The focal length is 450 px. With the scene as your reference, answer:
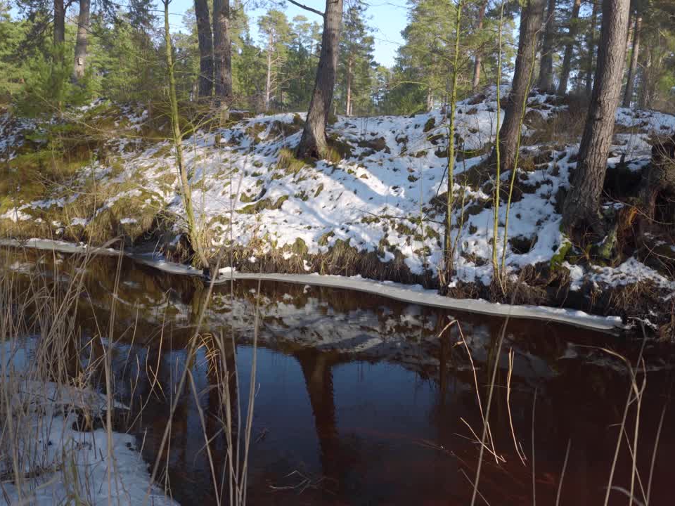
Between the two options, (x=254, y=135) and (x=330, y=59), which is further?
(x=254, y=135)

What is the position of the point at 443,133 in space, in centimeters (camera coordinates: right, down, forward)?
(276, -310, 1171)

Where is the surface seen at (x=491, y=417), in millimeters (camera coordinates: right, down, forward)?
(1610, 1716, 4691)

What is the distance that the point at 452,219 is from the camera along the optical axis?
8944 mm

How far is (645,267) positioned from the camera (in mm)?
6745

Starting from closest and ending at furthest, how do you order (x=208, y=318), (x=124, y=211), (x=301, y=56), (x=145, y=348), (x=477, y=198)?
(x=145, y=348) → (x=208, y=318) → (x=477, y=198) → (x=124, y=211) → (x=301, y=56)

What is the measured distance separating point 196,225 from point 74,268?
712cm

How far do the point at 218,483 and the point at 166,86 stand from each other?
764 cm

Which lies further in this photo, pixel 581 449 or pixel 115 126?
pixel 115 126

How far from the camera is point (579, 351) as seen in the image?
6022 mm

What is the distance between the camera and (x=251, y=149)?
41.9 ft

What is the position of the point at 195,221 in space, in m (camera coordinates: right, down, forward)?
(-2.78, -0.61, 9.03)

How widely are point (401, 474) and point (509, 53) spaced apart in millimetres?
23915

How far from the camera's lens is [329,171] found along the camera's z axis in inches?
451

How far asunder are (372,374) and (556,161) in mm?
6334

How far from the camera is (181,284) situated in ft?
29.3

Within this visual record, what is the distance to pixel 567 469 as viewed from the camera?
12.4 ft

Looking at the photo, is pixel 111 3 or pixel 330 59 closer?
pixel 330 59

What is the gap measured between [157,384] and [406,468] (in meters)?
2.45

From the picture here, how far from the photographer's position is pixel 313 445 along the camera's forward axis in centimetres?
405

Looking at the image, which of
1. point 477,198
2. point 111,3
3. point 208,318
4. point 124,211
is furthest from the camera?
point 111,3

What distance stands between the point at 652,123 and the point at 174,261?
11302 millimetres

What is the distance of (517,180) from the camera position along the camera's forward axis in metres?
9.08
